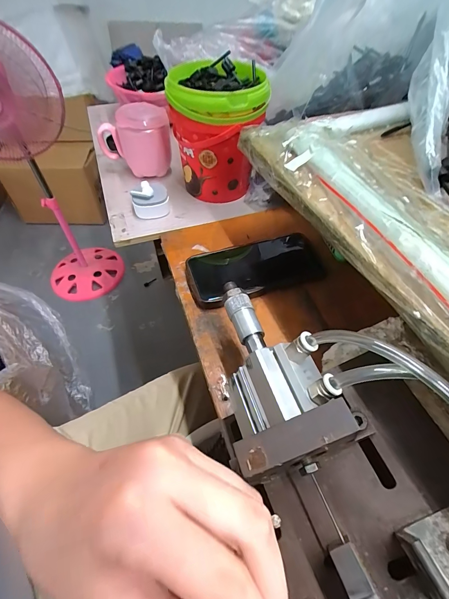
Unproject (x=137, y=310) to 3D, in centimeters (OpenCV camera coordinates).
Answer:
(-34.9, 4.3, 120.8)

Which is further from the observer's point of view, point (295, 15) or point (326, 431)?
point (295, 15)

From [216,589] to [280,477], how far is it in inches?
5.37

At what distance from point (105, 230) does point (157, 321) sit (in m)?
0.680

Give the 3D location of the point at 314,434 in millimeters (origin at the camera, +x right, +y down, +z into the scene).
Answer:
(50, 76, 169)

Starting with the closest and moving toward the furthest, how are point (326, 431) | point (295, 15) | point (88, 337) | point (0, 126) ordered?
point (326, 431), point (295, 15), point (0, 126), point (88, 337)

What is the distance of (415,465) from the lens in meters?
0.207

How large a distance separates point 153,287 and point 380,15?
1084 mm

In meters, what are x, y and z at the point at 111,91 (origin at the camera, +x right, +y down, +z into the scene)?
(-0.448, -0.822, 1.198)

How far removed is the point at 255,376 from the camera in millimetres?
215

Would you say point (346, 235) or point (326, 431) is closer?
point (326, 431)

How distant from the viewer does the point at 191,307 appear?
35.1 cm

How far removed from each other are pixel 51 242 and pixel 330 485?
5.090ft

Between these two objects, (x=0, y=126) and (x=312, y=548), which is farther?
(x=0, y=126)

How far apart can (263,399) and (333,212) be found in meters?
0.152

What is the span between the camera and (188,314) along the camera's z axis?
34.6 centimetres

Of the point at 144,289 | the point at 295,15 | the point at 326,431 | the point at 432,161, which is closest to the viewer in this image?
the point at 326,431

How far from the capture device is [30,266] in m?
1.374

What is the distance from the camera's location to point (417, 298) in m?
0.182

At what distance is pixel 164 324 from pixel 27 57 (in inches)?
33.61

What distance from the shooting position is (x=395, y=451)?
214mm

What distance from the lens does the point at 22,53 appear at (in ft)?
2.375

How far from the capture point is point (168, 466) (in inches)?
4.81
